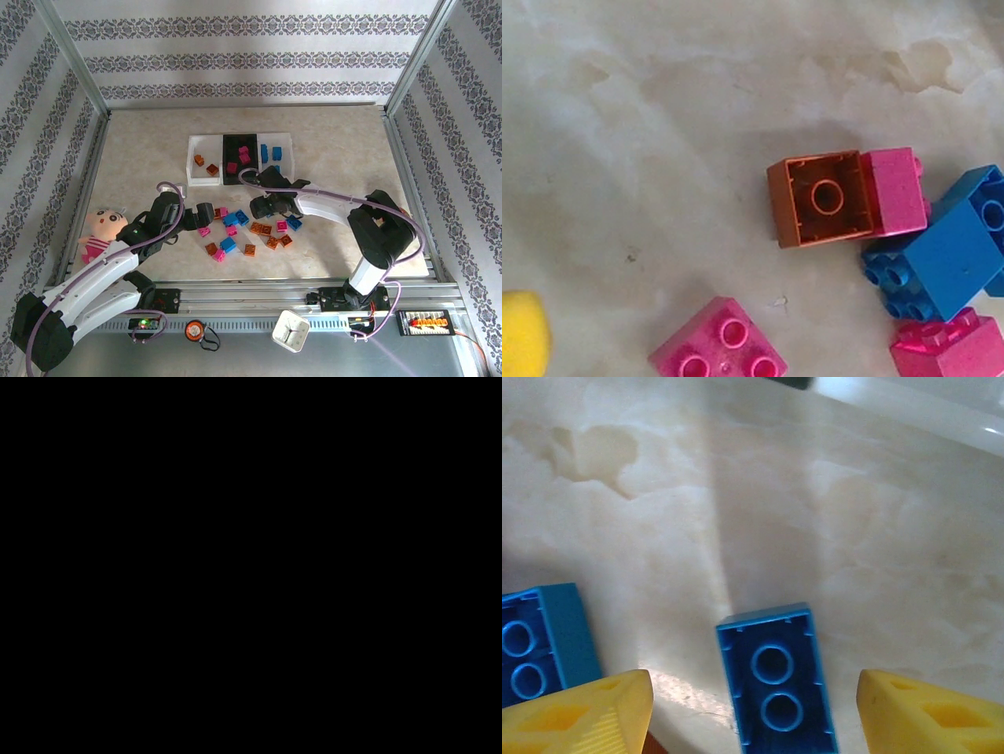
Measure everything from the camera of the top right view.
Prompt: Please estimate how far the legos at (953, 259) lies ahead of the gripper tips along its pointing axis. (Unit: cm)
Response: Around 9.2 cm to go.

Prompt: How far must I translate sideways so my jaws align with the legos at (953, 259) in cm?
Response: Best guess: 5.1 cm right.

